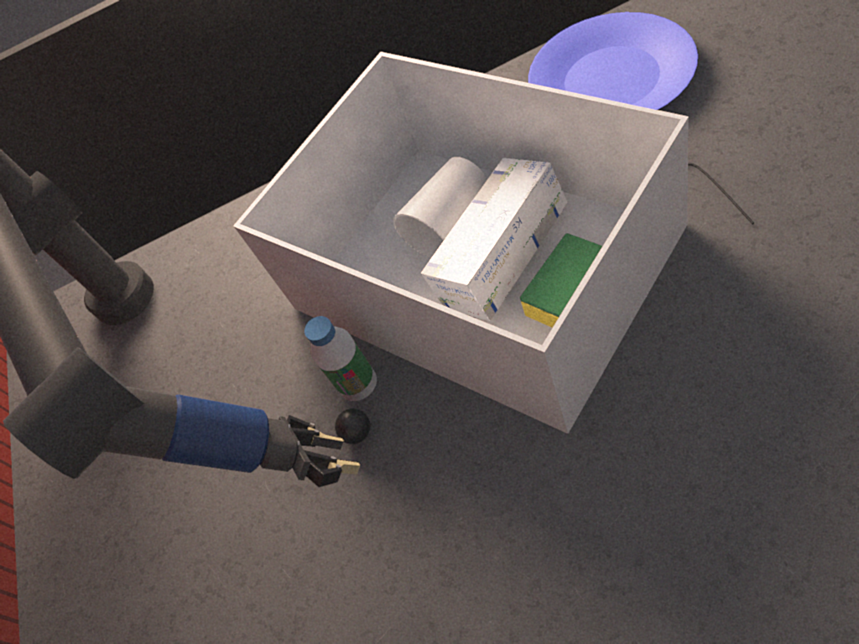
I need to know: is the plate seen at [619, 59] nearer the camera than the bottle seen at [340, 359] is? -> No.
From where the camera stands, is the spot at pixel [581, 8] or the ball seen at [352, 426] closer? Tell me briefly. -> Looks like the ball seen at [352, 426].
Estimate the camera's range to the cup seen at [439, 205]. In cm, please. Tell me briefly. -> It's roughly 91.7 cm from the lens.
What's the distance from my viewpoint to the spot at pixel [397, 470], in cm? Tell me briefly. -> That's 83.0 cm.
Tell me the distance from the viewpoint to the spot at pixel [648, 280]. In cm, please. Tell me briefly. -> The depth is 84.7 cm.
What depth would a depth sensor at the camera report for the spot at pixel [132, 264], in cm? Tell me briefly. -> 107.6 cm or so.
